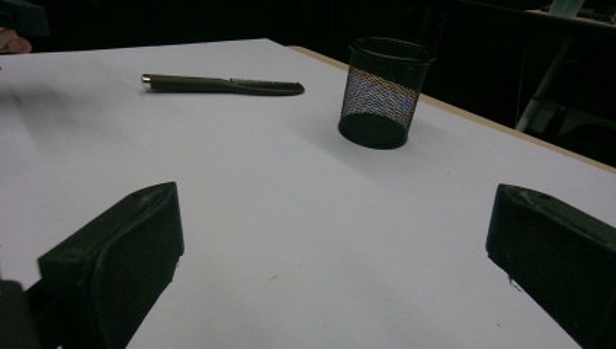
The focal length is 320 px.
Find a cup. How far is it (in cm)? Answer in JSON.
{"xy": [390, 61], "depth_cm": 29.5}
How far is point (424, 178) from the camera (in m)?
0.307
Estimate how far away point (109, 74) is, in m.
0.444
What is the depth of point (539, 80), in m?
1.474
